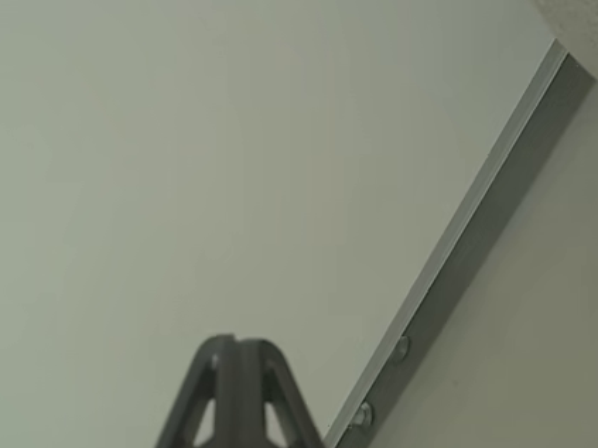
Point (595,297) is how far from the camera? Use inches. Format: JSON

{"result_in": 25.4}

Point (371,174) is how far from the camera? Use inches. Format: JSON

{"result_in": 27.2}

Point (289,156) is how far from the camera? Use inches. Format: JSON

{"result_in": 26.1}

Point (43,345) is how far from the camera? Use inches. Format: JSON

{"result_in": 26.9}

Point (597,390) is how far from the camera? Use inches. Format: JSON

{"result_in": 24.2}

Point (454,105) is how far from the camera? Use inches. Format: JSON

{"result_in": 26.8}

